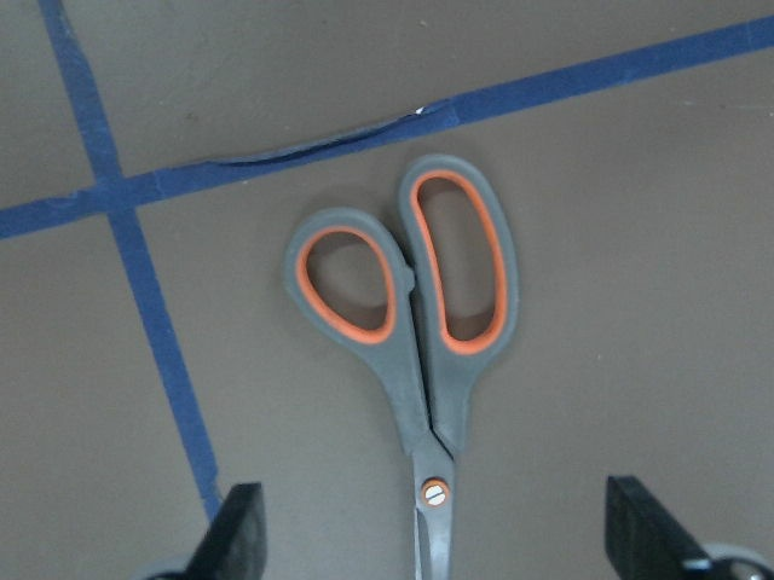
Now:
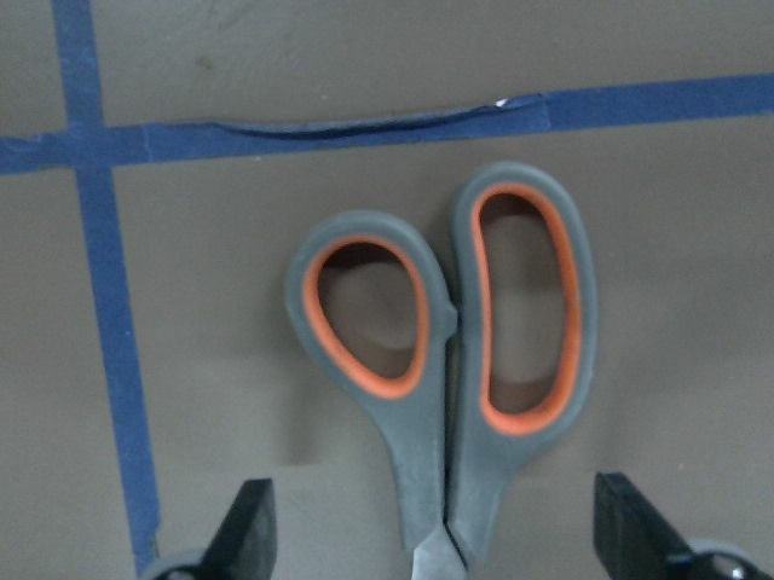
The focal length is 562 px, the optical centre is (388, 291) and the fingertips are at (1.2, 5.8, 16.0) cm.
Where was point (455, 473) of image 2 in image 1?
[432, 389]
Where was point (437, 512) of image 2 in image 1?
[424, 421]
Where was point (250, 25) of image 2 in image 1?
[222, 83]
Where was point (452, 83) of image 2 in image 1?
[381, 102]
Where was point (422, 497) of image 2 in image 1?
[411, 412]
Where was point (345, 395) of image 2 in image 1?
[341, 348]
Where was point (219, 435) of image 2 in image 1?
[251, 396]
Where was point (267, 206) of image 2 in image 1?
[259, 217]
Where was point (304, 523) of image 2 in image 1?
[327, 452]
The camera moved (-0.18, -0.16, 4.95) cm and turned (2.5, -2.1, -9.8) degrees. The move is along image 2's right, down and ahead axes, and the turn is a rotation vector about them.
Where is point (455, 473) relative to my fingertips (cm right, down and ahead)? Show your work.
In image 1: (432, 389)
Lens distortion: small
Corrected for the turn = (432, 389) rotated by (-2.5, 2.1, 9.8) degrees = (434, 423)
Shift in y = 423 - 473 = -50 px
Pixels from centre = 423 - 291 = 132 px
Depth = (focal length * move down - pixels from centre * move ahead) / shift = (562 * (-0.16) - 132 * 4.95) / (-50) = (-89.92 - 653.4) / (-50) = -743.32 / (-50) = 14.9 cm
Right of the camera = (x - centre x) * depth / focal length = (455 - 388) * 14.9 / 562 = 1.8 cm
Down from the camera = (y - centre y) * depth / focal length = (473 - 291) * 14.9 / 562 = 4.8 cm
From the fingertips = (right, down, depth) - fingertips = (1.8, 4.8, 14.9) - (1.2, 5.8, 16.0) = (0.6, -1.0, -1.1) cm
Is that point where the fingertips would close? maybe
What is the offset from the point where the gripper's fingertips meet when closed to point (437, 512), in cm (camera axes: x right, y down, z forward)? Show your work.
In image 1: (424, 421)
Lens distortion: small
Corrected for the turn = (424, 421) rotated by (-2.5, 2.1, 9.8) degrees = (420, 453)
Shift in y = 453 - 512 = -59 px
Pixels from centre = 453 - 291 = 162 px
Depth = (focal length * move down - pixels from centre * move ahead) / shift = (562 * (-0.16) - 162 * 4.95) / (-59) = (-89.92 - 801.9) / (-59) = -891.82 / (-59) = 15.1 cm
Right of the camera = (x - centre x) * depth / focal length = (437 - 388) * 15.1 / 562 = 1.3 cm
Down from the camera = (y - centre y) * depth / focal length = (512 - 291) * 15.1 / 562 = 5.9 cm
From the fingertips = (right, down, depth) - fingertips = (1.3, 5.9, 15.1) - (1.2, 5.8, 16.0) = (0.1, 0.1, -0.9) cm
Is that point where the fingertips would close? yes
